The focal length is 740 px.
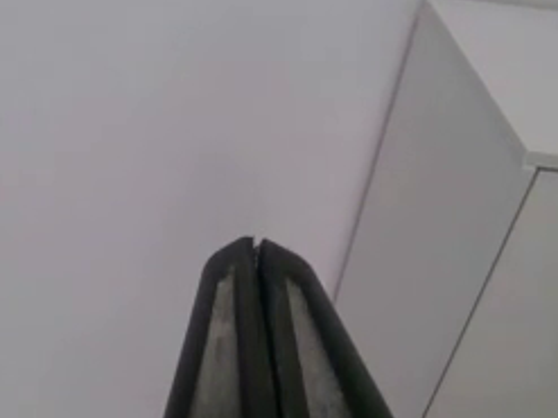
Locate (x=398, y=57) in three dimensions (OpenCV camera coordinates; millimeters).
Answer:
(94, -121, 639)

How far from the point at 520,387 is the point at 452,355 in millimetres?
53

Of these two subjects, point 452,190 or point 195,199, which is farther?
point 195,199

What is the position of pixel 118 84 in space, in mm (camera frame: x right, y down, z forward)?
(-137, -104, 633)

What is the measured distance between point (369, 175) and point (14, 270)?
36.1cm

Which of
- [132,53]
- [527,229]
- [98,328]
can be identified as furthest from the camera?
[98,328]

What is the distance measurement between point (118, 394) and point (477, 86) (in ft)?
1.827

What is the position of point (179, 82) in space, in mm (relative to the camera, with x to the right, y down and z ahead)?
(-86, -105, 637)

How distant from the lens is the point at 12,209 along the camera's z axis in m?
0.691

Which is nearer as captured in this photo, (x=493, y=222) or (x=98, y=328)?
(x=493, y=222)

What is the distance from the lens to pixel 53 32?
0.605m

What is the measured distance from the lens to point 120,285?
0.750 m

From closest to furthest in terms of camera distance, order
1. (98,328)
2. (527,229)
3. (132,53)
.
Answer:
1. (527,229)
2. (132,53)
3. (98,328)

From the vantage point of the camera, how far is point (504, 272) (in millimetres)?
433

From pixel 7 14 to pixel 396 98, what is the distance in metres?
0.321

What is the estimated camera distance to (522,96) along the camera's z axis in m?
0.455

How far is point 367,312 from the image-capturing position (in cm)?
65.6

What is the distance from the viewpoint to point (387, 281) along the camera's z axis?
0.613 m

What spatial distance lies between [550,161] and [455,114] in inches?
4.59

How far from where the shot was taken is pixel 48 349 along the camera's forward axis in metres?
0.793

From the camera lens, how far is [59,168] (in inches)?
26.47

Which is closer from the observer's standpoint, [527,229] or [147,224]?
[527,229]

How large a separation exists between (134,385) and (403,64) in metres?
0.458
